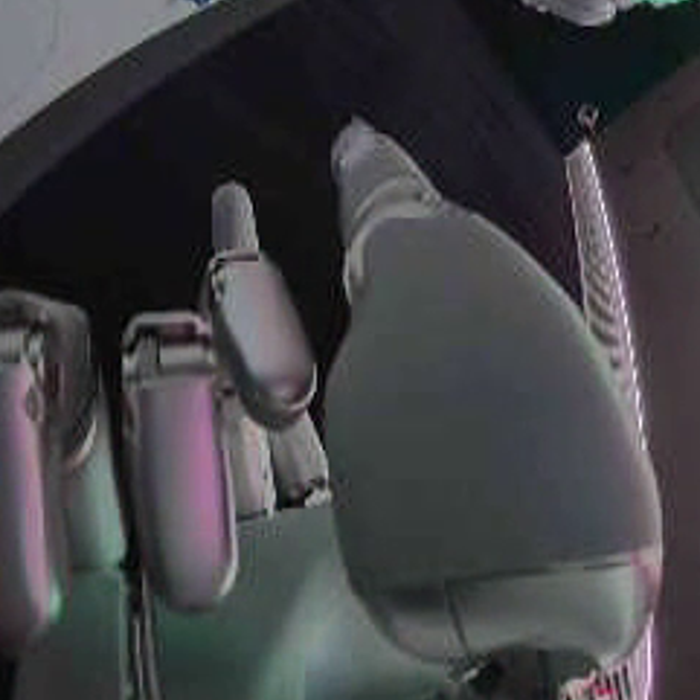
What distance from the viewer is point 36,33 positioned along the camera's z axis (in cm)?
12.5

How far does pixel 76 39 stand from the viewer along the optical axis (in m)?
0.156

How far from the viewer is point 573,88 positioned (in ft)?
6.501

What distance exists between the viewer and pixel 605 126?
206.8 cm

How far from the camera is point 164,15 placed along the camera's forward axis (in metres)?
0.220

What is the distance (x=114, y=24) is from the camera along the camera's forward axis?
0.179 m

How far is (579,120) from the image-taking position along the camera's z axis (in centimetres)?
207.7

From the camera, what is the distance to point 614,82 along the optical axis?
6.193ft

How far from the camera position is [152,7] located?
20.0cm
